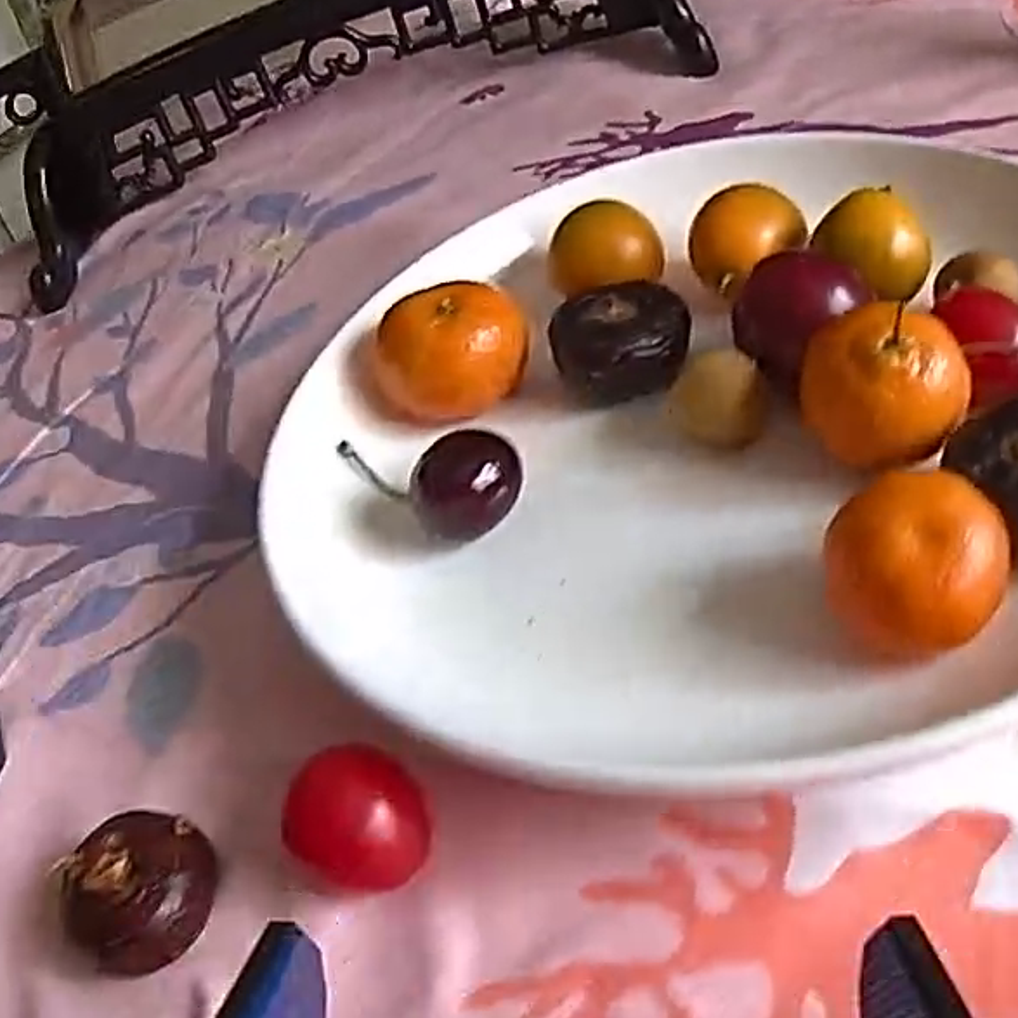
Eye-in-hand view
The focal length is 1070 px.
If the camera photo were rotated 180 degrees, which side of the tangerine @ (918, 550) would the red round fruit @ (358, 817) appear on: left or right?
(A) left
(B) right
(B)
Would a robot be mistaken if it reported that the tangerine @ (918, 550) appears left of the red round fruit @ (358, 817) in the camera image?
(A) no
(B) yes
(B)
